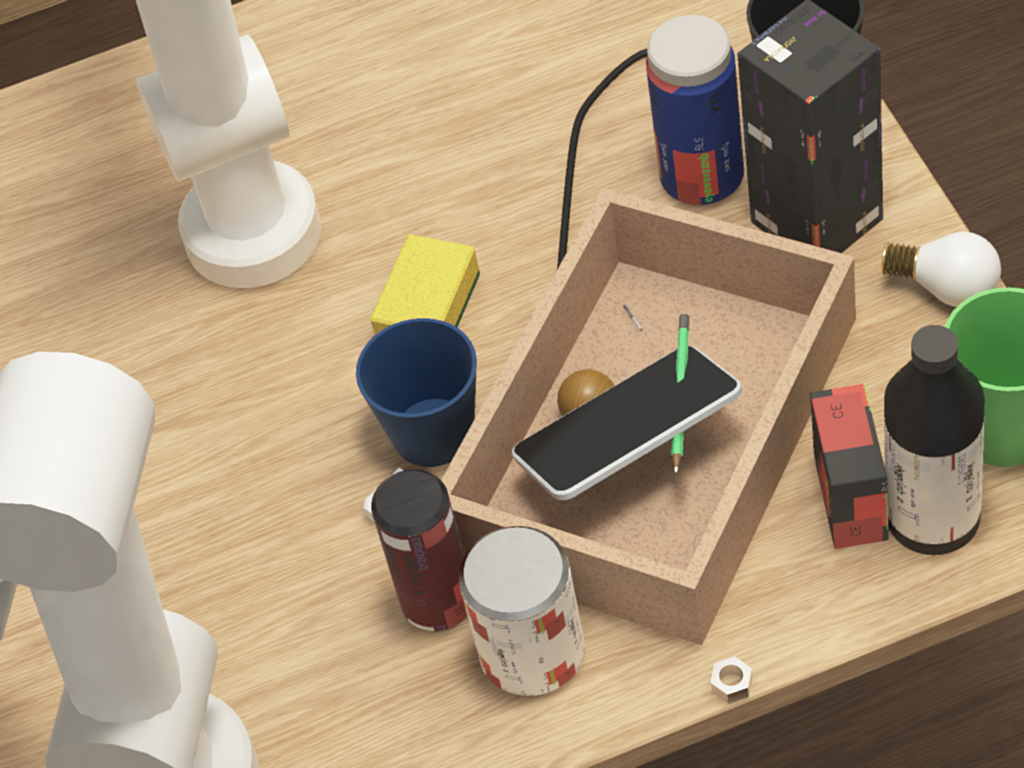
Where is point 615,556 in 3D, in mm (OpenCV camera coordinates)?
(70, 117, 1782)

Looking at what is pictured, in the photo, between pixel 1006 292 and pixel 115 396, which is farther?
pixel 1006 292

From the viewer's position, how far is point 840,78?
6.074ft

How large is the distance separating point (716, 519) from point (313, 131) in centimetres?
55.4

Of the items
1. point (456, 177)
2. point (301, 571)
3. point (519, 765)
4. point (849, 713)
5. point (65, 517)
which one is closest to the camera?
point (65, 517)

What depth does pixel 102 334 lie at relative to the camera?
6.722 feet

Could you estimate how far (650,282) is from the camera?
2007 millimetres

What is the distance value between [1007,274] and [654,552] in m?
1.21

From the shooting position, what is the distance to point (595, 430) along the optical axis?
1866 millimetres

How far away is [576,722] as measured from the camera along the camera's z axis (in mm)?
1797

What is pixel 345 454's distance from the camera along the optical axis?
1.95 m

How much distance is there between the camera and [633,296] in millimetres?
2002

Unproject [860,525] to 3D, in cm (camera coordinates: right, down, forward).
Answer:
(24.3, 9.9, 183.0)

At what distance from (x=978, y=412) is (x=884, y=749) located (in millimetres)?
970

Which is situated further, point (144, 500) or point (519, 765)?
point (144, 500)

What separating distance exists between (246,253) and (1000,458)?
597 millimetres

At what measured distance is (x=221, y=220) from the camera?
6.645 ft

